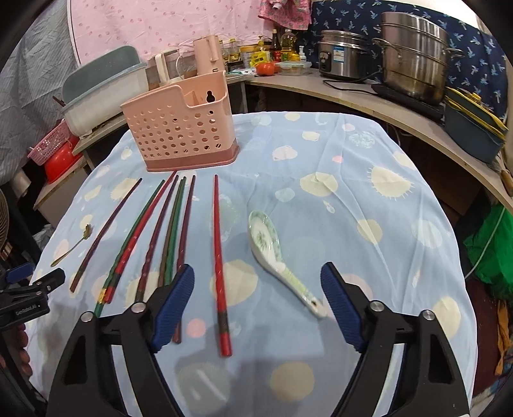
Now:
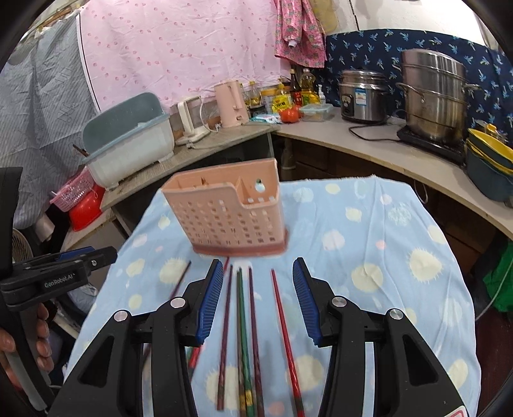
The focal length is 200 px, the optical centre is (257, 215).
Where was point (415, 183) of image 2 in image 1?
[387, 126]
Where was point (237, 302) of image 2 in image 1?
[174, 205]
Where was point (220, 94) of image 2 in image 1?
[198, 47]
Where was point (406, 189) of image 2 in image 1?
[372, 123]
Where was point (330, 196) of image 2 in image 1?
[289, 121]
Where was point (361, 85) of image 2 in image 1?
[341, 43]
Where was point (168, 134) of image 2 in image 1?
[143, 81]
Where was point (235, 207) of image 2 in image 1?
[181, 109]
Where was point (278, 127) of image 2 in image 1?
[253, 77]
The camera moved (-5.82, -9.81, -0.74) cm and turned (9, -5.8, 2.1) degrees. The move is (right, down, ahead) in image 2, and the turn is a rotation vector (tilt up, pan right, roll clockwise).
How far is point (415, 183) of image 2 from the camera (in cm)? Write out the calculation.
Same point in image 1: (387, 126)
Lens distortion: too large to triangulate
Depth ≈ 43.9 cm
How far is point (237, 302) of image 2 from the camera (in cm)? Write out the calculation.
Same point in image 1: (174, 205)
Lens distortion: too large to triangulate
Depth ≈ 27.6 cm
